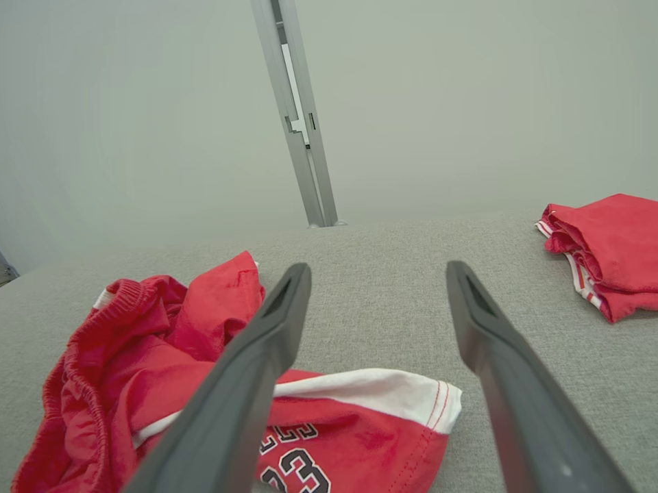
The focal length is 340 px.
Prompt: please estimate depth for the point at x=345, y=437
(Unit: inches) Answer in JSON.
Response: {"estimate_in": 7.8}

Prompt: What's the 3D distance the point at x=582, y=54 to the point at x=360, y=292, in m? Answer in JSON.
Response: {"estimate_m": 0.665}

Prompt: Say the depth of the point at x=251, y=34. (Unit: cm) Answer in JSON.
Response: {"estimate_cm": 69.5}

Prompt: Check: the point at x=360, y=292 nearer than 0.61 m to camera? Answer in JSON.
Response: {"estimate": true}

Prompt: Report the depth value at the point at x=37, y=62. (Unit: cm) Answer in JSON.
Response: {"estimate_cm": 80.5}

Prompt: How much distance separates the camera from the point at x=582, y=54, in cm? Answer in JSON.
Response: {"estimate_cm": 59.0}

